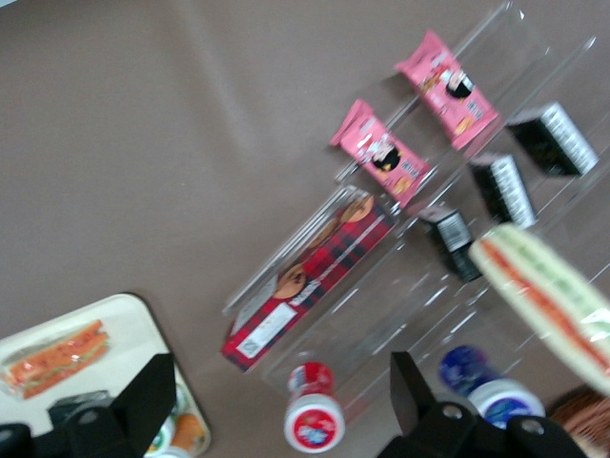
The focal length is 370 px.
Find which of the sandwich seen at column 546, row 297 and the red-lidded cup seen at column 315, row 419 lies farther from the camera. The red-lidded cup.
What's the camera's distance to the point at column 369, row 208? 379 mm.
Guess how far the point at column 71, row 342 is from the lens. 508 mm.
How far does the point at column 111, row 224 lie from the point of view of this shot? 490 mm.
What's the depth to the point at column 457, row 178? 481 mm.
Tell me how far into the scene the point at column 391, row 69 sits, measured from the camera. 463 mm.
How far away does the point at column 134, row 330 sit from the point where this was shot? 512 mm.
